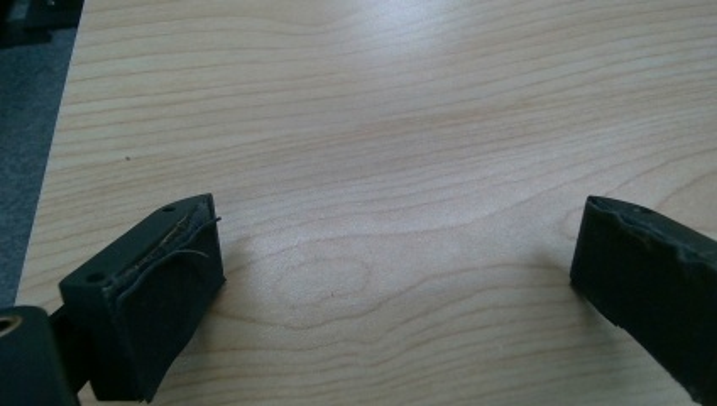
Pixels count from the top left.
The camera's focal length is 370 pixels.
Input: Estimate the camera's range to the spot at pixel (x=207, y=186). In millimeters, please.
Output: Somewhere near 117 millimeters.
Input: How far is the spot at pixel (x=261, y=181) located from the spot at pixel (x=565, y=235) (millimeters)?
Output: Looks like 94 millimeters.
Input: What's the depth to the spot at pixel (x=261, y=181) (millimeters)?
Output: 117 millimeters or so.
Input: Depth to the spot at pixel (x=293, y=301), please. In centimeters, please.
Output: It's 10.1 centimeters away.
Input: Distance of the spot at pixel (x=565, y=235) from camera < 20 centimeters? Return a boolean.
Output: True
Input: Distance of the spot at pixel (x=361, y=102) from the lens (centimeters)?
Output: Roughly 12.9 centimeters from the viewpoint.
